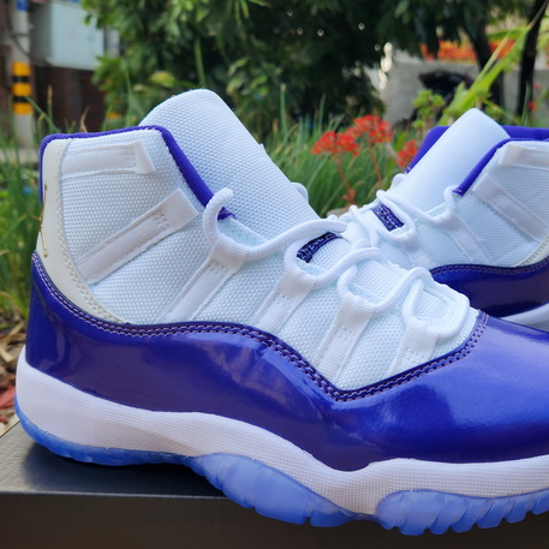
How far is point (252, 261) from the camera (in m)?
0.24
